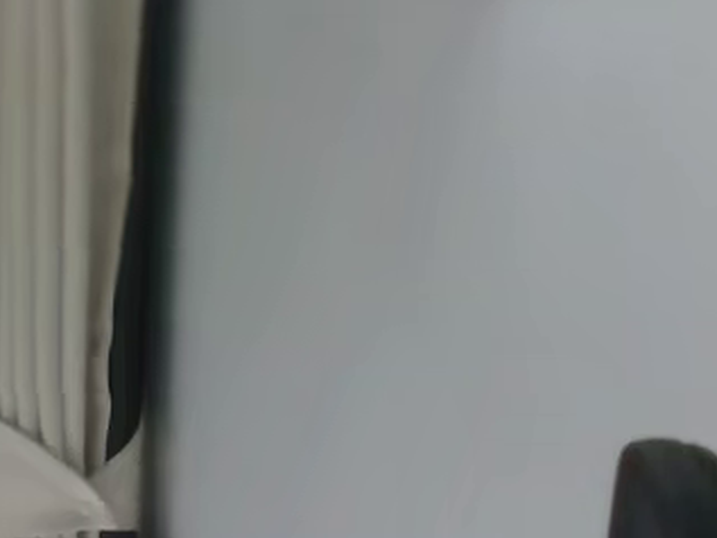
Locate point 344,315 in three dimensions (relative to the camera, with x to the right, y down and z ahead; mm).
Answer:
(-8, 27, 799)

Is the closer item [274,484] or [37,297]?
[274,484]

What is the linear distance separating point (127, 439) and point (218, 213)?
254 mm

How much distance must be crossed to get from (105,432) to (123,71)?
0.306 metres

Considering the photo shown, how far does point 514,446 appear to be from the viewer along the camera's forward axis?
626 mm

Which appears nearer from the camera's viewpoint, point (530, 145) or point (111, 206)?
point (530, 145)

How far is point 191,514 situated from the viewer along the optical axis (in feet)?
3.517

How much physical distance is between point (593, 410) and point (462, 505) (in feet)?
0.409

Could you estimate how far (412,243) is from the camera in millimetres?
720

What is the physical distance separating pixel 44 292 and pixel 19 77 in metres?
0.185

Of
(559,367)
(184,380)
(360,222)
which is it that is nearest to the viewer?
(559,367)

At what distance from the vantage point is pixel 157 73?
1.173m

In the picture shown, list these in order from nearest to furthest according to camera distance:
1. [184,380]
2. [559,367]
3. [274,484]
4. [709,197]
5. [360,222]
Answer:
[709,197]
[559,367]
[360,222]
[274,484]
[184,380]

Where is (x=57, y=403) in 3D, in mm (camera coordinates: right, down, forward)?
(-252, 114, 1150)

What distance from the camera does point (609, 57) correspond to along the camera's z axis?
0.563m

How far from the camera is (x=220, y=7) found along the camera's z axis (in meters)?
1.019

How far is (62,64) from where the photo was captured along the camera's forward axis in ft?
3.745

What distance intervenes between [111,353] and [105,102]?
0.212 meters

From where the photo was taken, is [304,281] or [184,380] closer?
[304,281]

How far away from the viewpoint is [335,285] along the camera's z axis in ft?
2.670

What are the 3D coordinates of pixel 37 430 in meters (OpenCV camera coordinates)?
(-0.271, 0.137, 1.156)

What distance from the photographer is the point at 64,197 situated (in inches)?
45.17

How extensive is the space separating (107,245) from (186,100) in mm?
149
